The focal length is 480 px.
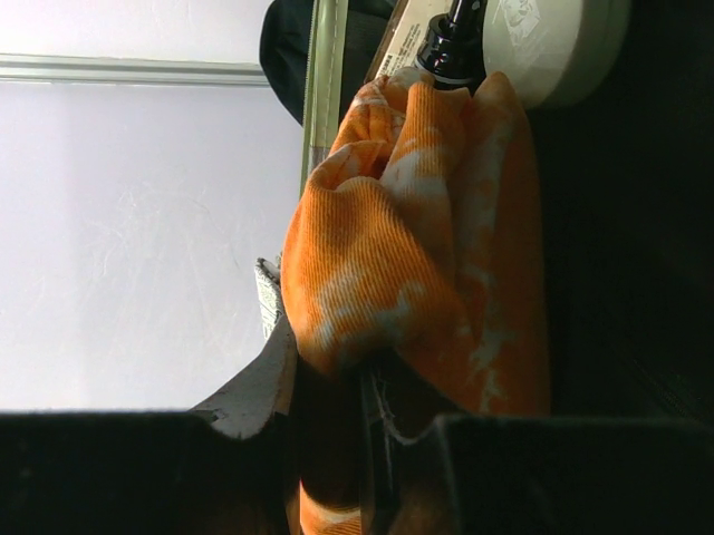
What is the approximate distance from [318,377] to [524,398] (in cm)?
8.0

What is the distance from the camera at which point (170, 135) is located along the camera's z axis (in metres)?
0.792

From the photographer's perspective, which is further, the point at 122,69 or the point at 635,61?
the point at 122,69

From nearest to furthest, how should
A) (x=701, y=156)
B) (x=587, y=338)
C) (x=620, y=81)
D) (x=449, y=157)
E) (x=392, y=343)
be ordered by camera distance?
(x=392, y=343)
(x=449, y=157)
(x=701, y=156)
(x=620, y=81)
(x=587, y=338)

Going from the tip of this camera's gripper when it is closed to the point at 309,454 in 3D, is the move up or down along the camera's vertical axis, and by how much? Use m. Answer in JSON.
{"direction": "down", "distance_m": 0.025}

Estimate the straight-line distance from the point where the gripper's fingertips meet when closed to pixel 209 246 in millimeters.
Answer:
708

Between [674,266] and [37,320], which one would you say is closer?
[674,266]

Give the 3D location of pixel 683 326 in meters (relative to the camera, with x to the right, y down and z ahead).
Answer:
(0.132, 0.024, 0.199)

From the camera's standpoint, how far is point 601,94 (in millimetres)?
221

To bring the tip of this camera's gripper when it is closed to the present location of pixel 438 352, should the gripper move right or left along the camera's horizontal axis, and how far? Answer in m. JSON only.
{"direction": "right", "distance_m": 0.028}

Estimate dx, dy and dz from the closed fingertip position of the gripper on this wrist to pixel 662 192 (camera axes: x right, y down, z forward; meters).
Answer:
(0.133, -0.048, 0.052)

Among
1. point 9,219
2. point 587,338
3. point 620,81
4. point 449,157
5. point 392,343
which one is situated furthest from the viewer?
point 9,219

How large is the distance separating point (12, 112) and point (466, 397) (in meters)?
0.858

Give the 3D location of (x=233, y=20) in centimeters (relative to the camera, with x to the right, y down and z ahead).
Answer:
(-17.3, -34.5, 66.4)

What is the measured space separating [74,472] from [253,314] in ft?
2.702

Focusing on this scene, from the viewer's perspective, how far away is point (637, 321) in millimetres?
220

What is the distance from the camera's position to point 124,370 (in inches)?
30.31

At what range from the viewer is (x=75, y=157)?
0.747 m

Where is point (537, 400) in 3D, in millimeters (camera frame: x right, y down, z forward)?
(58, 43, 158)

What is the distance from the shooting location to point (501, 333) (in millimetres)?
152

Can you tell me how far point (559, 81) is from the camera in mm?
213

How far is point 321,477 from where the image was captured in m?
0.108

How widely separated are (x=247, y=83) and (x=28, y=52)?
0.331 metres

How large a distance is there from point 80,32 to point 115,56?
0.239ft

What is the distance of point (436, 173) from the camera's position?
0.140 m

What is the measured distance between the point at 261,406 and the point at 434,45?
0.260 m

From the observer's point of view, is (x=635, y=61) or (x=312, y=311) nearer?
(x=312, y=311)
